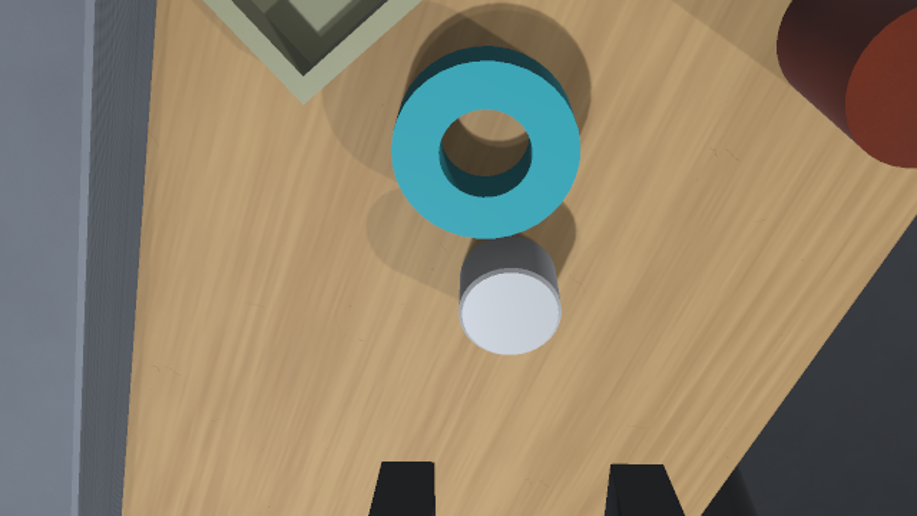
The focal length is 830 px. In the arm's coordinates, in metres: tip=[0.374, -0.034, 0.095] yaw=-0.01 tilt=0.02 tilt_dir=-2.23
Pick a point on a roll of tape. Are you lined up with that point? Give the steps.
Roll of tape: at (493, 194)
Going straight down, the gripper lands at: (496, 121)
Gap right in the picture ≈ -0.001 m
Gap up in the picture ≈ -0.021 m
Picture right, in the arm's axes = (cos(yaw), sin(yaw)) = (cos(-0.01), sin(-0.01)) = (1.000, -0.010)
Picture up, in the arm's axes = (-sin(yaw), cos(yaw)) = (0.010, 1.000)
Move = gap right * picture right + gap up * picture up = -0.001 * (1.000, -0.010) + (-0.021) * (0.010, 1.000) = (-0.001, -0.021) m
Goal = tip + move = (0.374, -0.034) + (-0.001, -0.021) = (0.373, -0.055) m
Length of the move = sqrt((-0.001)^2 + (-0.021)^2) = 0.021 m
Lined up (within 0.02 m)? 0.021 >= 0.02, so no
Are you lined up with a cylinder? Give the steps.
Cylinder: at (509, 295)
Going straight down, the gripper lands at: (496, 121)
Gap right in the picture ≈ 0.006 m
Gap up in the picture ≈ -0.056 m
Picture right, in the arm's axes = (cos(yaw), sin(yaw)) = (cos(-0.01), sin(-0.01)) = (1.000, -0.010)
Picture up, in the arm's axes = (-sin(yaw), cos(yaw)) = (0.010, 1.000)
Move = gap right * picture right + gap up * picture up = 0.006 * (1.000, -0.010) + (-0.056) * (0.010, 1.000) = (0.005, -0.056) m
Goal = tip + move = (0.374, -0.034) + (0.005, -0.056) = (0.379, -0.090) m
Length of the move = sqrt(0.005^2 + (-0.056)^2) = 0.056 m
Lined up (within 0.02 m)? 0.056 >= 0.02, so no
